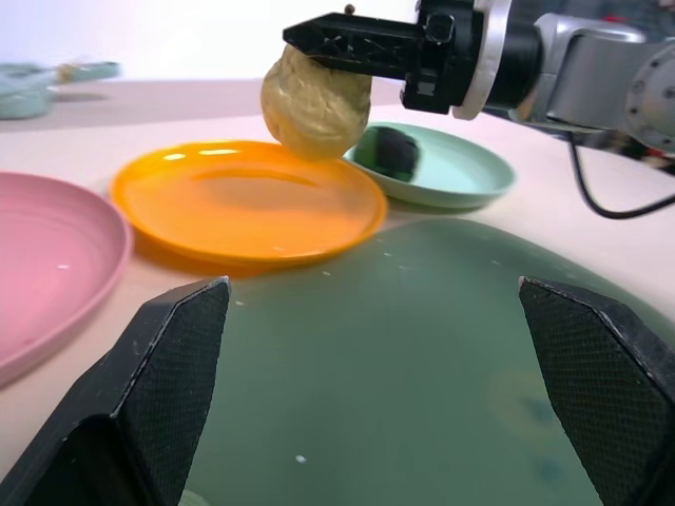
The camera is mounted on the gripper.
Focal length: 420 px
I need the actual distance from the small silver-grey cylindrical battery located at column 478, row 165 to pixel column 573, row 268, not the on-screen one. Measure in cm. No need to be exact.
not in frame
Give the depth of the mint green plate located at column 464, row 174 relative to the camera. Measure in cm. No need to be exact.
46
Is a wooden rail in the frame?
no
